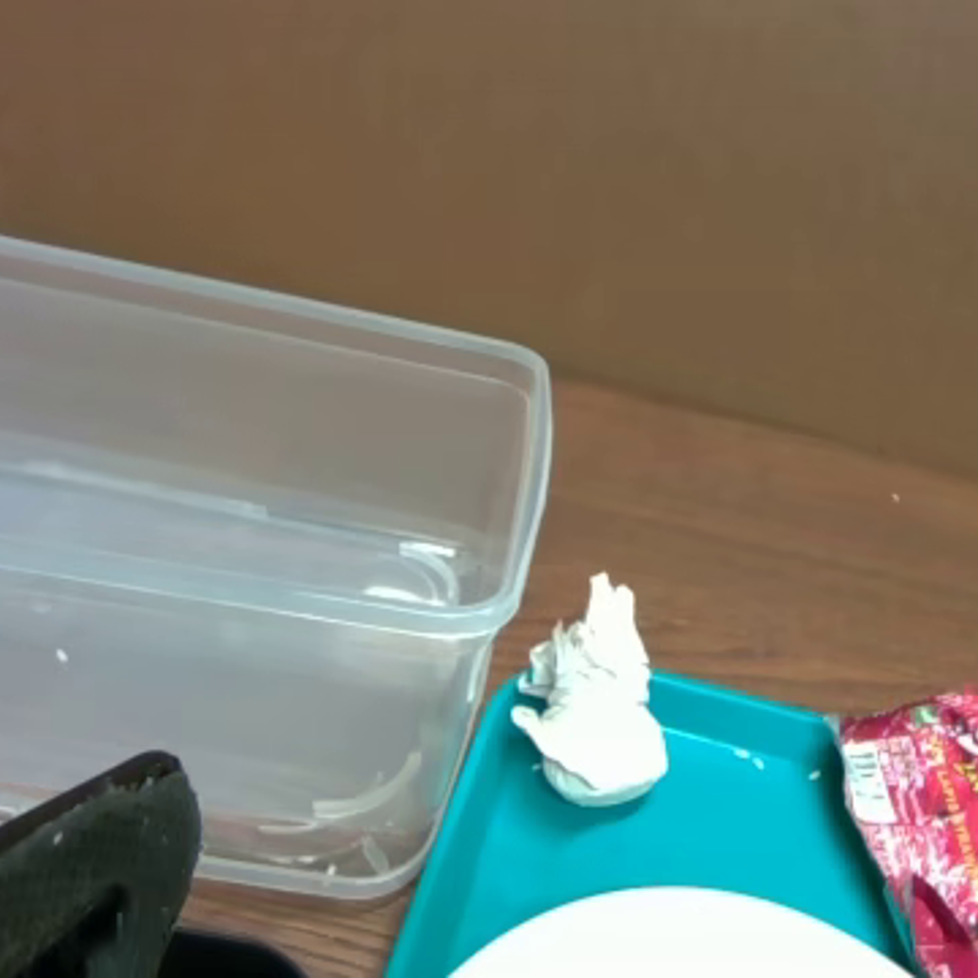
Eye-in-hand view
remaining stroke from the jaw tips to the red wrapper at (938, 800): 6.4 inches
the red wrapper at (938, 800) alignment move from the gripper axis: 4.5 inches to the right, then 6.5 inches down
